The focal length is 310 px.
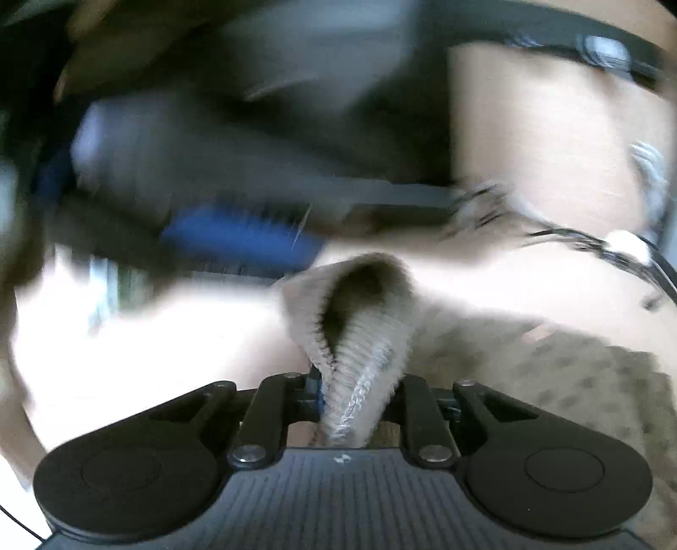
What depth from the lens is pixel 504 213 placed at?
0.435 m

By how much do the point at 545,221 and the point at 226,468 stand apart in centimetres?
51.8

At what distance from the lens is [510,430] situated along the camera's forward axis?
0.058 m

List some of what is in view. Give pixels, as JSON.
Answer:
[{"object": "white plug", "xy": [626, 246]}, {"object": "garment", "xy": [363, 334]}]

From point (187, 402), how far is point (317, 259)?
279 mm

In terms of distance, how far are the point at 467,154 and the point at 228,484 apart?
487 mm

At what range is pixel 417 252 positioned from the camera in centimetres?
35.6

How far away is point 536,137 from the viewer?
1.230ft

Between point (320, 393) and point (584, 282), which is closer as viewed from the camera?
point (320, 393)

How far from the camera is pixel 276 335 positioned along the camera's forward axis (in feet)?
0.791

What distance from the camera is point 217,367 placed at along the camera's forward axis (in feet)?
0.691

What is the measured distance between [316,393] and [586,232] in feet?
1.721

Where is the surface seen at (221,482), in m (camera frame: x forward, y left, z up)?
(0.047, 0.024, -0.037)

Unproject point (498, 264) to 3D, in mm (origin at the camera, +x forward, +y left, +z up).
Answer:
(329, -169, 21)

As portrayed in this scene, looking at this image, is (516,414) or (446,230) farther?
(446,230)

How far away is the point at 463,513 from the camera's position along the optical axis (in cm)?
3.9

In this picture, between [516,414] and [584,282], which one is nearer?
[516,414]

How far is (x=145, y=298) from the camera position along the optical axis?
0.912ft
